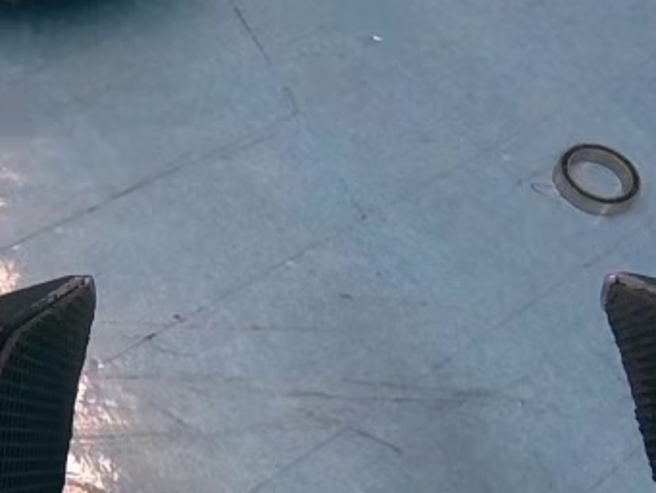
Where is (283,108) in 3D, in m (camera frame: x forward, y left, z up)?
(0.200, 0.012, 0.036)

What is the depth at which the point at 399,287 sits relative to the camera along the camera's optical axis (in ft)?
0.555

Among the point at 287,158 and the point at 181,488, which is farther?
the point at 287,158

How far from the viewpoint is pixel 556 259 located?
0.586 feet

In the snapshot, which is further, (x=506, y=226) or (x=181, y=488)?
(x=506, y=226)

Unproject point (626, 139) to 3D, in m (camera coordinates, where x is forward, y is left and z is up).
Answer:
(0.206, -0.079, 0.028)

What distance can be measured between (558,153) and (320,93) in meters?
0.064

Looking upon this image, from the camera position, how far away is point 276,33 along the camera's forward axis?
0.722ft

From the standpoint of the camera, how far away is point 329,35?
0.222 metres

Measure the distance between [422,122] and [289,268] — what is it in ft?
0.196

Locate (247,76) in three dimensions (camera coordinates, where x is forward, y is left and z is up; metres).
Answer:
(0.207, 0.022, 0.047)

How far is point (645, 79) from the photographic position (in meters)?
0.223

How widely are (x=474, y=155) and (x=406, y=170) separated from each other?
1.9 centimetres

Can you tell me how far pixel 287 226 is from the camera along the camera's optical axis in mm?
177

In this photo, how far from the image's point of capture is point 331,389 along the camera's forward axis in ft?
0.500

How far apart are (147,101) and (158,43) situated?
0.024 metres

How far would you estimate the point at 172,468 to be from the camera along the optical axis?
0.457 ft

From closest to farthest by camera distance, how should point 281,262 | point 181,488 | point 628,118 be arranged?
point 181,488 < point 281,262 < point 628,118

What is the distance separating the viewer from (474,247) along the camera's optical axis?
0.585 ft

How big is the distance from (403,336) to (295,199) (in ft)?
0.140

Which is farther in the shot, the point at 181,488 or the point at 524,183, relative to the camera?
the point at 524,183

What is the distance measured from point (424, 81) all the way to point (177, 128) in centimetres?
7.0

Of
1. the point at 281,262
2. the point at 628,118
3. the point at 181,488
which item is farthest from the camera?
the point at 628,118
